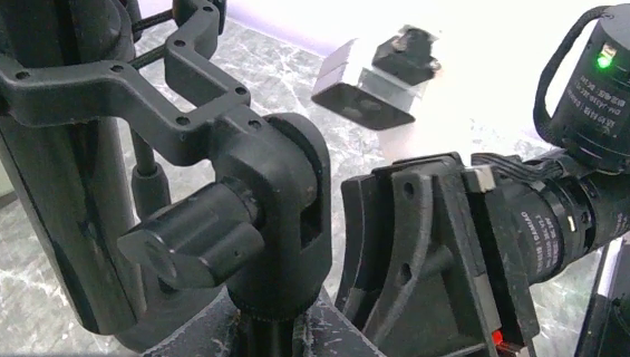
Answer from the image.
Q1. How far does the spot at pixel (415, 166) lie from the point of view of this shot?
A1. That's 19.9 cm.

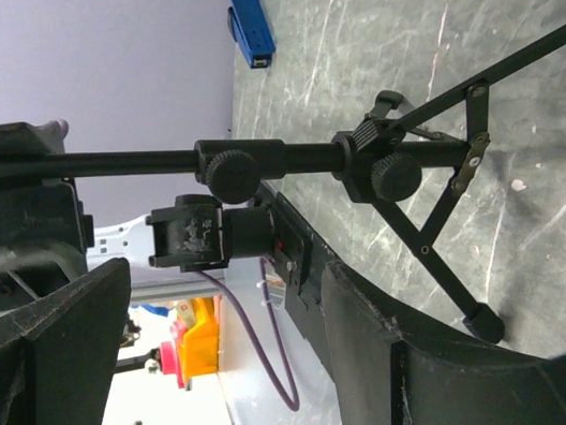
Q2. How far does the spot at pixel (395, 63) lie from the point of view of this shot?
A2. That's 33.7 cm.

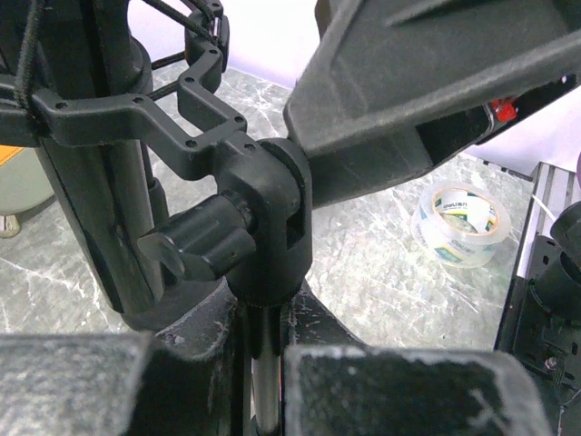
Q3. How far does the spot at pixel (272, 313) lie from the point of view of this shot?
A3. That's 9.7 cm.

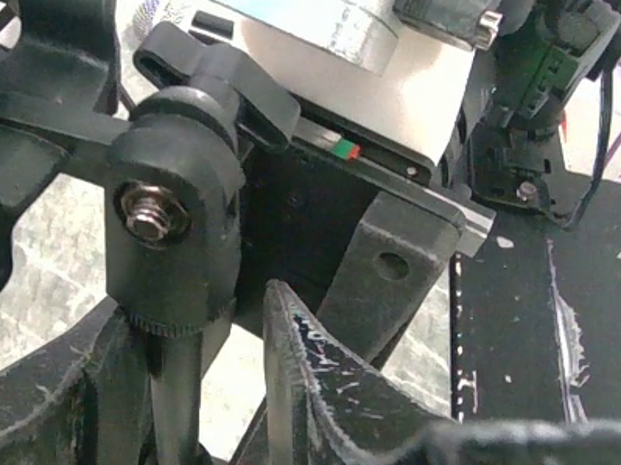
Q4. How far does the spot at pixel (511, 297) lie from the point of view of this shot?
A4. That's 43.6 cm.

